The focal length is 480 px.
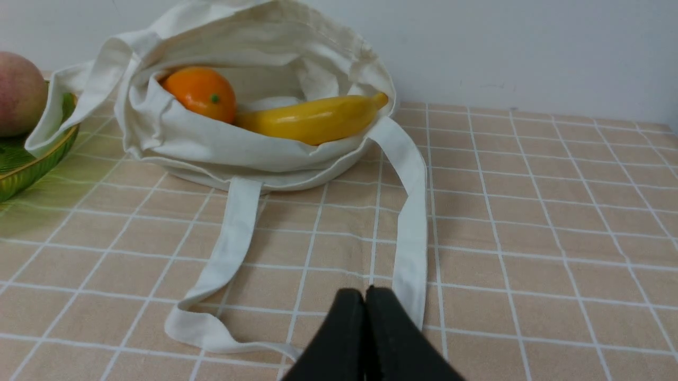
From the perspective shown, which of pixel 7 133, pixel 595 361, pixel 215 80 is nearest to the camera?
pixel 595 361

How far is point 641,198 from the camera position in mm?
425

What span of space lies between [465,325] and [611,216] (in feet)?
0.61

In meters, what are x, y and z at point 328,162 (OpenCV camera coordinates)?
(-0.017, -0.030, 0.397)

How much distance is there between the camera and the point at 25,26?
1.835 feet

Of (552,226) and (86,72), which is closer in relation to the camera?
(552,226)

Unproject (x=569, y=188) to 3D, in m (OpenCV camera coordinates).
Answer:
(0.199, -0.010, 0.435)

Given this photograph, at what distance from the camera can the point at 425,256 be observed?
34.3 centimetres

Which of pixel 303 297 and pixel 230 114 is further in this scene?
pixel 230 114

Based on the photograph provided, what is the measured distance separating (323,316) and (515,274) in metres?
0.14

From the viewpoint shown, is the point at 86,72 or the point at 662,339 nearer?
the point at 662,339

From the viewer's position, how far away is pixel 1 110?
43.2 cm

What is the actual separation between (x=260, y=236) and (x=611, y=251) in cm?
26.9

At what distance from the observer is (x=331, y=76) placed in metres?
0.46

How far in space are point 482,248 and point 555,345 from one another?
0.300 ft

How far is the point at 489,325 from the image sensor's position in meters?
0.31

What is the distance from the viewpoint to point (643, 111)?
1.777 ft

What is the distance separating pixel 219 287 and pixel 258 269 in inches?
1.21

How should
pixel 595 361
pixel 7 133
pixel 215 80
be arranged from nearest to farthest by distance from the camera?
pixel 595 361, pixel 215 80, pixel 7 133

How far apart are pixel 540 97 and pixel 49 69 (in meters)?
0.59

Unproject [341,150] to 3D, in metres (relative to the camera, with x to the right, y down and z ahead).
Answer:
(-0.006, -0.040, 0.391)

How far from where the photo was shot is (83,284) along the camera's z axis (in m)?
0.33

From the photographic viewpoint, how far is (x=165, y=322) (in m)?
0.30
